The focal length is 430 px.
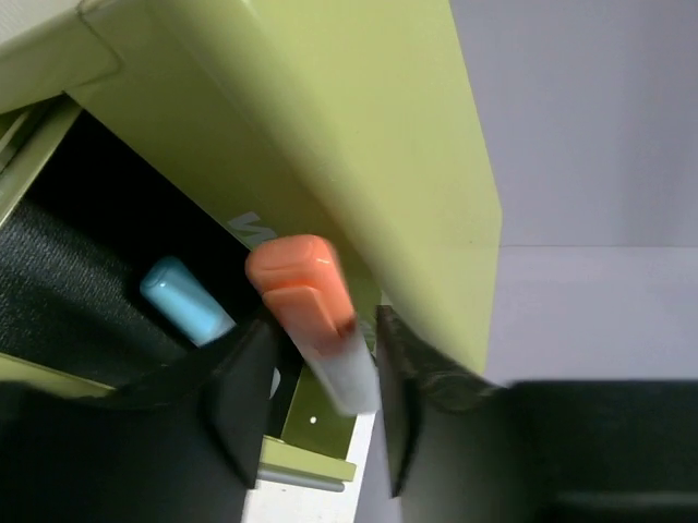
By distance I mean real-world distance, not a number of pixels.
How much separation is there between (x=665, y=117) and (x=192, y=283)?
48.3 centimetres

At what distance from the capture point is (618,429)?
0.03 m

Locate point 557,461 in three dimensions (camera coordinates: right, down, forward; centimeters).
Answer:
(1.6, 1.4, 3.0)

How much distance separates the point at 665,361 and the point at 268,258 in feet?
2.07

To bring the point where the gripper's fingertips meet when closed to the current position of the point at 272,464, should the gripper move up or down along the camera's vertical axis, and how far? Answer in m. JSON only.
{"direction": "down", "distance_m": 0.078}

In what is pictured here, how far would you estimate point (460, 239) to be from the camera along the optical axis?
238 millimetres

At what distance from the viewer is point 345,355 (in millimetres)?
149

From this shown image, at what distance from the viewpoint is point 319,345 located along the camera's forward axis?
14.2cm

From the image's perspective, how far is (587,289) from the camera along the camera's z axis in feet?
2.09

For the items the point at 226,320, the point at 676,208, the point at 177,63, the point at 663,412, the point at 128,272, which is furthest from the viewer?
the point at 676,208

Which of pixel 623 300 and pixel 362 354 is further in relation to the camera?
pixel 623 300

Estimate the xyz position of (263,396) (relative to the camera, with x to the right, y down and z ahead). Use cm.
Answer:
(-2.1, 3.6, 11.7)

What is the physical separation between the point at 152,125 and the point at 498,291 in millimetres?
660

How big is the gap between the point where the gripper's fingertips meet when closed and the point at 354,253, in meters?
0.03

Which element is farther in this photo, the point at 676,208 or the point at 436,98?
the point at 676,208

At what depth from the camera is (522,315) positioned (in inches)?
25.98

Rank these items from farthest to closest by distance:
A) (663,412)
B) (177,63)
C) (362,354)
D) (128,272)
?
(128,272), (362,354), (177,63), (663,412)

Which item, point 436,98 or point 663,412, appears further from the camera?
point 436,98

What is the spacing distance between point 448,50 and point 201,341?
194 mm

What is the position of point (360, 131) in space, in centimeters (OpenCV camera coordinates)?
(0.6, -4.2, 13.3)

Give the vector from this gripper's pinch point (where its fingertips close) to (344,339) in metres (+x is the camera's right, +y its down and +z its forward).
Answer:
(0.006, 0.008, -0.008)

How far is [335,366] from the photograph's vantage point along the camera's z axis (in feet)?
0.51

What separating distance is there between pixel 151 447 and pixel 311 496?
1.620 feet

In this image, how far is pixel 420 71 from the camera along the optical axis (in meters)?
0.18

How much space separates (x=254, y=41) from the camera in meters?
0.09

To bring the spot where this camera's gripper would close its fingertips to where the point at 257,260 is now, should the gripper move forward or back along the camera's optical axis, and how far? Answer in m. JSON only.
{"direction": "back", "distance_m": 0.032}

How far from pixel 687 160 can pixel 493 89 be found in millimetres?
232
